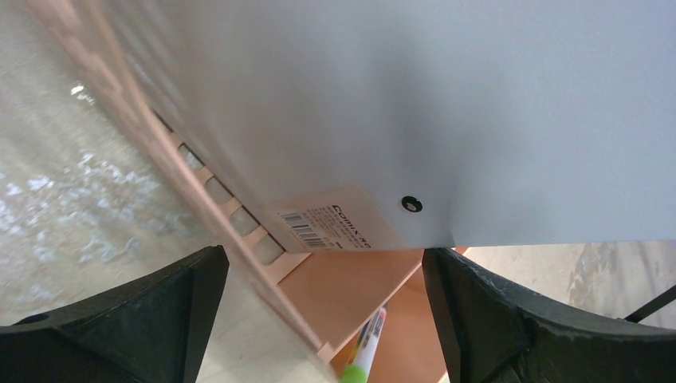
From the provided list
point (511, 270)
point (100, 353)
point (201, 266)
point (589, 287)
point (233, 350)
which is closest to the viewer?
point (100, 353)

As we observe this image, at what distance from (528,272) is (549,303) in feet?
1.036

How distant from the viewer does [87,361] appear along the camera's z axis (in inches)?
2.77

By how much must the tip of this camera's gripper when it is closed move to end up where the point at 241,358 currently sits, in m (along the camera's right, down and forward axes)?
(-0.055, 0.076, 0.063)

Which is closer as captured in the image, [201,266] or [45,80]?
[201,266]

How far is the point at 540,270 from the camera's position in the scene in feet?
1.222

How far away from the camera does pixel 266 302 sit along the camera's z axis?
0.212m

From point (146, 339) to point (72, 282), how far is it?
0.111m

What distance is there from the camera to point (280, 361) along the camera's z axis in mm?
224

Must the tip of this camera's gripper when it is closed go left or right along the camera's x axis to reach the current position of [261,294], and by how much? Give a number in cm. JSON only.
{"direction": "left", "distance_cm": 4.3}

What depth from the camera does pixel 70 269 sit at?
0.166 metres

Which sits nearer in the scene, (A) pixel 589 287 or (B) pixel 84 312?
(B) pixel 84 312

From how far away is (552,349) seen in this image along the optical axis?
0.065m

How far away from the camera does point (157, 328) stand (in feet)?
0.314

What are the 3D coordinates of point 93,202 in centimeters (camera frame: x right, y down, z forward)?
(-12.5, 0.4, 17.0)

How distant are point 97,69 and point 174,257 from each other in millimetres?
101

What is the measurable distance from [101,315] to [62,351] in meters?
0.011

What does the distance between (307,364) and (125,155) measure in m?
0.173

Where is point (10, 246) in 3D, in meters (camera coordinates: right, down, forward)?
(-0.152, 0.024, 0.155)

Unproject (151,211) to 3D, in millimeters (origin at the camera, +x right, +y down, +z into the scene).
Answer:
(-103, 9, 183)

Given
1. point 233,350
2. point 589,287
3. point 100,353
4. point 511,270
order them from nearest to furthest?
point 100,353 < point 233,350 < point 511,270 < point 589,287

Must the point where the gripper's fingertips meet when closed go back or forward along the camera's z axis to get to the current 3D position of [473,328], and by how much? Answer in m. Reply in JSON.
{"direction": "back", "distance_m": 0.044}

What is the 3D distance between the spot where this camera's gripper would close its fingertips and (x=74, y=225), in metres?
0.126

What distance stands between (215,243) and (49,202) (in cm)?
8.0

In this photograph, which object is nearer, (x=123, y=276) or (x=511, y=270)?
(x=123, y=276)

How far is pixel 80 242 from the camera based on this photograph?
16.8cm

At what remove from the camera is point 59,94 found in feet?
0.529
